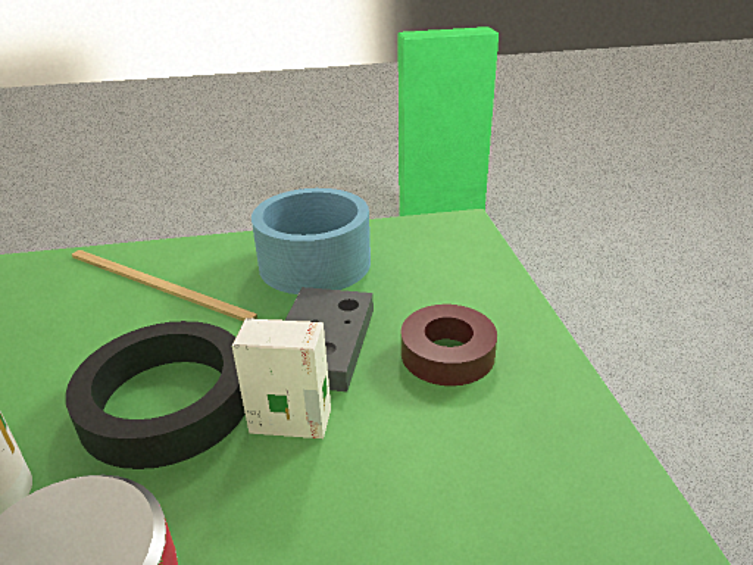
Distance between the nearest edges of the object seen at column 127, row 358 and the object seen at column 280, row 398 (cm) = 0.7
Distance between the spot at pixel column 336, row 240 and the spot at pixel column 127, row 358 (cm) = 16.5
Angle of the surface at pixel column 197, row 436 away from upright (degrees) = 0
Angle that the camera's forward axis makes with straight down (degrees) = 57
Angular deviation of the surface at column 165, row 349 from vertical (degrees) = 0
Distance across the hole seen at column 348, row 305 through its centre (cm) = 1.5
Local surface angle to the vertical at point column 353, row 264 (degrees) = 0
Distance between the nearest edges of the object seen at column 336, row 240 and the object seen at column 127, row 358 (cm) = 8.1
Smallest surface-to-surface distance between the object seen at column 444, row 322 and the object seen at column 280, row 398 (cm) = 5.9
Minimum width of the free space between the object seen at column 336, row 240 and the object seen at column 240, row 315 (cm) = 3.7
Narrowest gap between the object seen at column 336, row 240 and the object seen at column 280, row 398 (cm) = 12.0
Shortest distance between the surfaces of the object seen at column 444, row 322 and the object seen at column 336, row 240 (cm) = 7.8
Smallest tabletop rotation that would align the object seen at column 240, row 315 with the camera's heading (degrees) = 58
